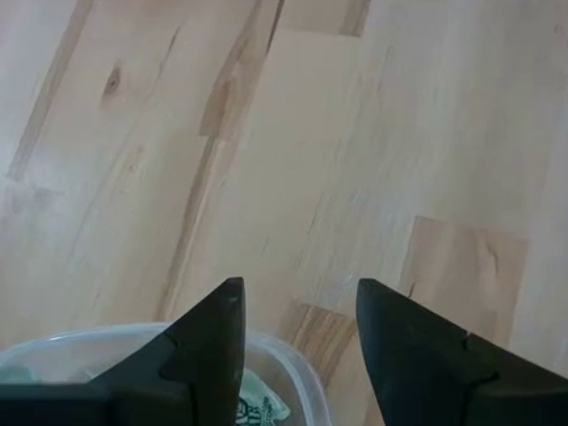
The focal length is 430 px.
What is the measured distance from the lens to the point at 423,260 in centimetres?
17.6

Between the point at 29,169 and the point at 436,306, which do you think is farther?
the point at 29,169

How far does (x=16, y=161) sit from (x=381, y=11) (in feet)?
0.692

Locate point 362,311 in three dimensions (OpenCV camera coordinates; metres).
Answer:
(0.019, 0.024, 0.102)

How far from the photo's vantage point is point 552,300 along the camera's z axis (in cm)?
16.2

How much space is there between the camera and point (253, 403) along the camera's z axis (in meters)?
0.166

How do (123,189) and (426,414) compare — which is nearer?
(426,414)

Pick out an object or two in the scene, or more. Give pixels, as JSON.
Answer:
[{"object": "clear round plastic tub", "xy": [142, 341]}]

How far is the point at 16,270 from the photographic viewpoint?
215mm

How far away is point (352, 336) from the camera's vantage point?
0.570 feet

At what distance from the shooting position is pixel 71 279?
207mm

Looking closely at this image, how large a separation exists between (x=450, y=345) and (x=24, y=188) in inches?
9.25

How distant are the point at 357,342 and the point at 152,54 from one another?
0.183m

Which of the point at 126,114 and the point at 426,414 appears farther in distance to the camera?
the point at 126,114

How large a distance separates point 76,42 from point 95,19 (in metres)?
0.018

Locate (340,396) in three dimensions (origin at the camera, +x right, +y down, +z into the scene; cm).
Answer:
(2.2, 7.4, 16.9)

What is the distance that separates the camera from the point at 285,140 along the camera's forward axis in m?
0.201

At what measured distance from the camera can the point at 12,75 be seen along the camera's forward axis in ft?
0.819
